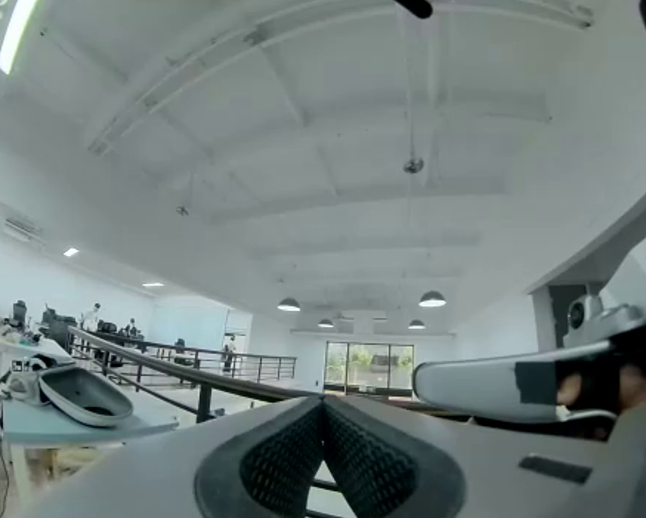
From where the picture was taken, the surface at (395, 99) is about 208.0 centimetres away.
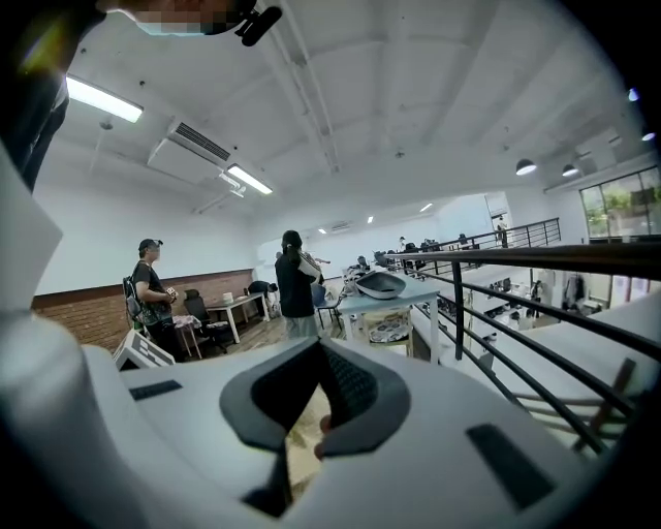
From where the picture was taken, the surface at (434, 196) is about 315.3 centimetres away.
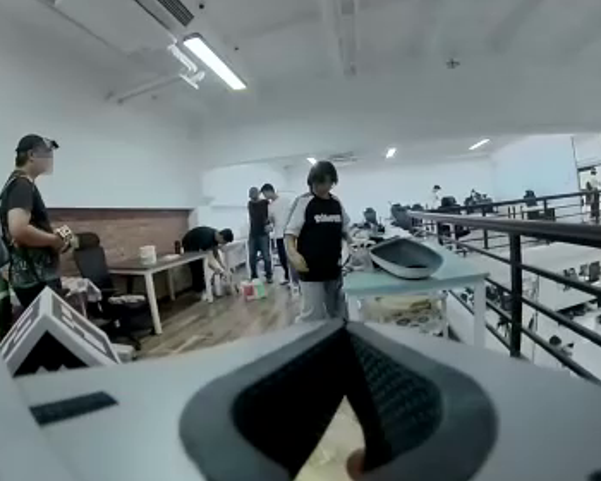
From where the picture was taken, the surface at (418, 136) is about 341.4 centimetres away.
